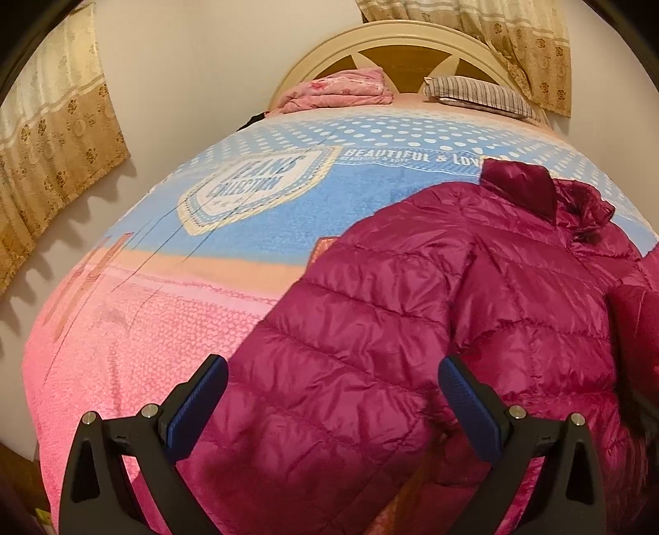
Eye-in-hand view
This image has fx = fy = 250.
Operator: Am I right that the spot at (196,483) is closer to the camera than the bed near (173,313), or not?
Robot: Yes.
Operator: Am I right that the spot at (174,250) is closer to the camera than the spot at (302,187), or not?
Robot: Yes.
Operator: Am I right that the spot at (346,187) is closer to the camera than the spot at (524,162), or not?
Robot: Yes.
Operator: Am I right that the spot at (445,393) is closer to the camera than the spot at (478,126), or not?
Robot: Yes.
